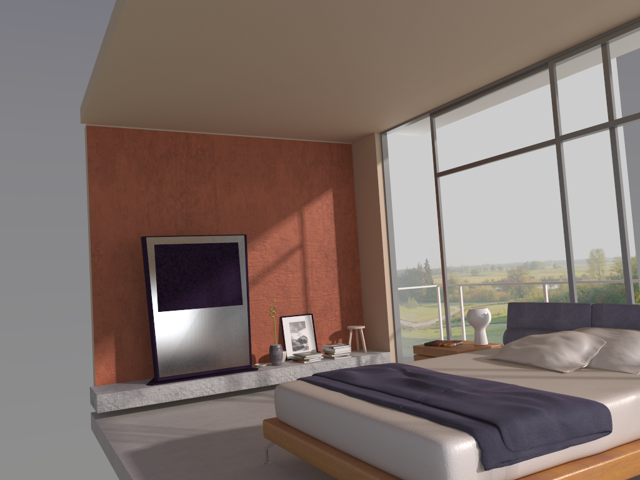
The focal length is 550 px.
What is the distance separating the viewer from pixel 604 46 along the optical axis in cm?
463

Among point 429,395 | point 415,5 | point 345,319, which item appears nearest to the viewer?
point 429,395

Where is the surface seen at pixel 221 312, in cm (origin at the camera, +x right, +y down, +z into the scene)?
(-112, 82, 628)

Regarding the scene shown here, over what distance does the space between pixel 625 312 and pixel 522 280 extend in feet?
65.4

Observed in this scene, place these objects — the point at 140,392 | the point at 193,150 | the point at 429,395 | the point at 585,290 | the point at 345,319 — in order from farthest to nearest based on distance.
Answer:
the point at 585,290 > the point at 345,319 > the point at 193,150 > the point at 140,392 > the point at 429,395

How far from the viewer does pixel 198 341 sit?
240 inches

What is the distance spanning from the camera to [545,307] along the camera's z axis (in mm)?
4658

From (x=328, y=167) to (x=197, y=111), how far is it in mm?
2225

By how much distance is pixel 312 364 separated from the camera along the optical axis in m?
6.62

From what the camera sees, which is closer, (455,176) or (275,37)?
(275,37)

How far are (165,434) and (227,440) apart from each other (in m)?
0.70

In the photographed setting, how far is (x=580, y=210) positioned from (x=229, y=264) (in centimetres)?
2012

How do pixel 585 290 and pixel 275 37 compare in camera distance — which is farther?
pixel 585 290

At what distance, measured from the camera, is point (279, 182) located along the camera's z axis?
727 centimetres

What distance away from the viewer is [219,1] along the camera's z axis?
3.68 meters

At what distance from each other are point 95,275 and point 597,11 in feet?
17.6

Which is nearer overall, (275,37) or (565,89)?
(275,37)

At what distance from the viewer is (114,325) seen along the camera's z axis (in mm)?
6139

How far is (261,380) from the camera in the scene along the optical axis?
629 centimetres

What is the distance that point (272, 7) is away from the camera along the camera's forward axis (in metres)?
3.81

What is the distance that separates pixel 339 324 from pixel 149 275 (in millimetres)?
2709

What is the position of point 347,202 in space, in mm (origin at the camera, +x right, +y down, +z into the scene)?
(380, -519, 7739)

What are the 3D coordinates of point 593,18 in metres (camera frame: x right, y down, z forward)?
(2.12, -1.72, 4.30)
